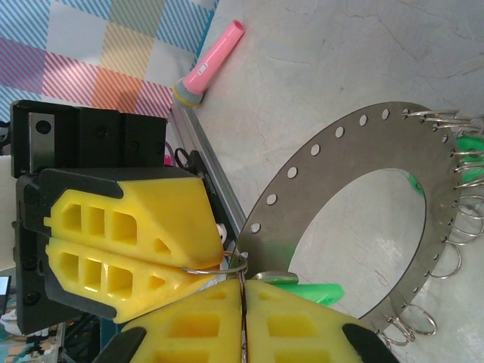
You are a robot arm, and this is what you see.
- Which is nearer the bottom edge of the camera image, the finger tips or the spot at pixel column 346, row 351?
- the spot at pixel column 346, row 351
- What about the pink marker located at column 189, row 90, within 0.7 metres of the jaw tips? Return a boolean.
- true
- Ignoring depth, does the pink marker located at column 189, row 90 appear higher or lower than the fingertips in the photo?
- higher
